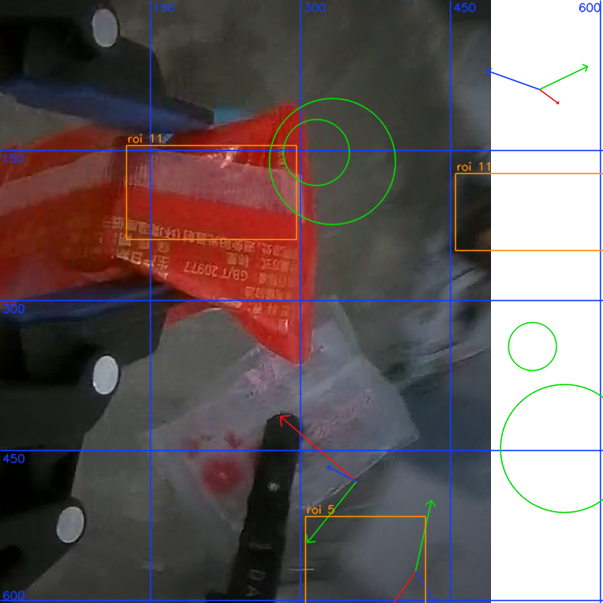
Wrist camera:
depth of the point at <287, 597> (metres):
1.35
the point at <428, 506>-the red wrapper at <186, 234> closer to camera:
red wrapper at <186, 234>
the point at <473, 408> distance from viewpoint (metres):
1.26
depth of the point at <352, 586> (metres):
1.48
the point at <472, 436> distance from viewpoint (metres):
1.19
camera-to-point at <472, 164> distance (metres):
1.32
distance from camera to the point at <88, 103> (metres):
0.08
